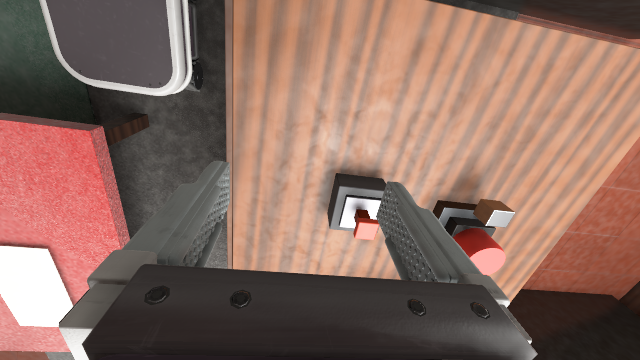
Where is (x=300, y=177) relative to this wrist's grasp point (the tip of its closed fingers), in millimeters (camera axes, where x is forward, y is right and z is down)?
(336, -32, -12)

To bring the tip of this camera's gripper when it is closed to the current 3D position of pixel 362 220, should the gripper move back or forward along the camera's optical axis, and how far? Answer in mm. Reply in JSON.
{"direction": "forward", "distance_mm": 258}

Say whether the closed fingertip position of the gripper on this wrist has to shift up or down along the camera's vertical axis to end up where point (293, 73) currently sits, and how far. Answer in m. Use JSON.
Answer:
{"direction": "up", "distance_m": 0.182}

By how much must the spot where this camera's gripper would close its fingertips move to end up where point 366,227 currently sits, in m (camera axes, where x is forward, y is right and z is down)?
(0.258, 0.085, 0.073)

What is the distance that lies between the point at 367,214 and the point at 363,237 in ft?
0.145

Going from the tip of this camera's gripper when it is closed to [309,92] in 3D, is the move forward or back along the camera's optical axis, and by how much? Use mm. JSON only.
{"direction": "forward", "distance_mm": 262}

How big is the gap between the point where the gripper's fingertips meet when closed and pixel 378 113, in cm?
33.2

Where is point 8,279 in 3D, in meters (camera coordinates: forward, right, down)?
(1.004, -1.279, 0.409)

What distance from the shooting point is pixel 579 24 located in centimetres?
105.5

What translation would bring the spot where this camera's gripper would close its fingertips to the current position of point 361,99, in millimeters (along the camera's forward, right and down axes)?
(273, 79, -148)

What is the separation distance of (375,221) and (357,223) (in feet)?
0.102

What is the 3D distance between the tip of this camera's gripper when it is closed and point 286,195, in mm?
359

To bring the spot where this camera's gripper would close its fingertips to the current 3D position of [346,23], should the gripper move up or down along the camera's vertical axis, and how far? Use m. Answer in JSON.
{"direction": "up", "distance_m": 0.246}

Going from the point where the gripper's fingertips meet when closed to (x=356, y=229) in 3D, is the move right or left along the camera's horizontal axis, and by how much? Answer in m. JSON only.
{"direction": "right", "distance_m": 0.069}

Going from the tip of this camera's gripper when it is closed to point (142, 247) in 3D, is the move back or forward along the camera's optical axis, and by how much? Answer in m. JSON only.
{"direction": "back", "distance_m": 0.077}

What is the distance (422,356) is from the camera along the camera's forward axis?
0.053 meters

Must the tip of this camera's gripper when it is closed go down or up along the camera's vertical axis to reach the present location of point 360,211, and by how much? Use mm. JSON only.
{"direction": "down", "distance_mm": 51}

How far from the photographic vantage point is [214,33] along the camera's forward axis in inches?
39.71

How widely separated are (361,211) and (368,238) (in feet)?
0.168

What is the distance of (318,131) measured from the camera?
0.448m
